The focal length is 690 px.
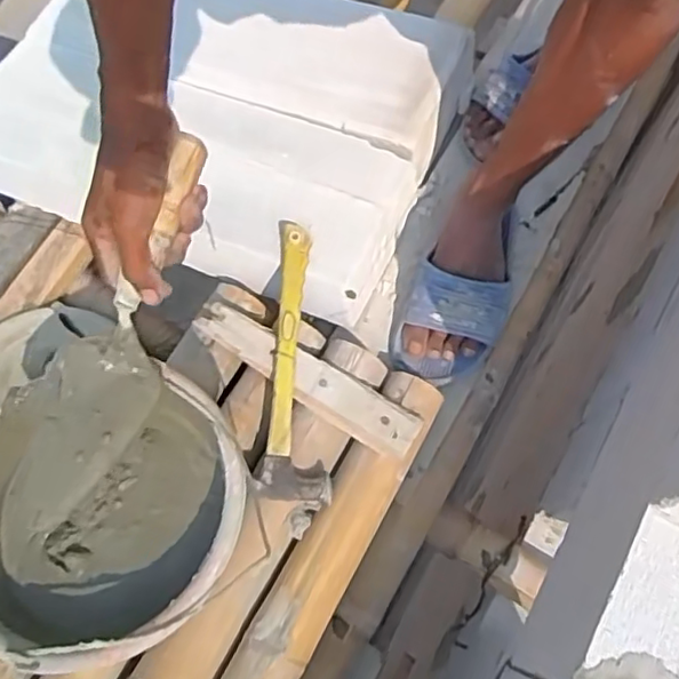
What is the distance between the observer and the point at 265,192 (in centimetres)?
77.6

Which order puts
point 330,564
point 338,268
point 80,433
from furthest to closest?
1. point 338,268
2. point 330,564
3. point 80,433

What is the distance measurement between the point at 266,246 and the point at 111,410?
0.943ft

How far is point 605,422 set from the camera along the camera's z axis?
735mm

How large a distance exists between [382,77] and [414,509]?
1.689 feet

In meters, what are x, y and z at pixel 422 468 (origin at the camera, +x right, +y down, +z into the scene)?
(0.091, 0.141, 0.756)

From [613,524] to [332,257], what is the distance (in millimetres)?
383

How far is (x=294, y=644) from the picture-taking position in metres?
0.643

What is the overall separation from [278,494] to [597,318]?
1.143m

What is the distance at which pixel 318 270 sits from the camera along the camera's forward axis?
743 mm

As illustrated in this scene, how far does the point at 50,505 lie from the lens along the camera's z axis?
1.689 feet

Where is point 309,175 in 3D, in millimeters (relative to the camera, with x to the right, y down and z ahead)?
(-35, -189, 793)

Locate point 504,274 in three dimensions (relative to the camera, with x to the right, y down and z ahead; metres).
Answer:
(0.191, -0.075, 0.797)

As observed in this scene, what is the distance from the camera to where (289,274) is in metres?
0.721

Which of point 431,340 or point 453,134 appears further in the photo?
point 453,134

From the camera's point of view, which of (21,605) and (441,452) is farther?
(441,452)

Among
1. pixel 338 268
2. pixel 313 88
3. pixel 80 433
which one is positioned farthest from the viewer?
pixel 313 88

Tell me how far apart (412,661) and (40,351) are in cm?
81.2

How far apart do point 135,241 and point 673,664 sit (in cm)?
45.7

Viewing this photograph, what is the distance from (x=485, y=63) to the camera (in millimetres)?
1013

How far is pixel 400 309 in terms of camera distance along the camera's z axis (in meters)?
0.814

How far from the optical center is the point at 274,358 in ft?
2.339

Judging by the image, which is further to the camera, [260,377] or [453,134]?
[453,134]
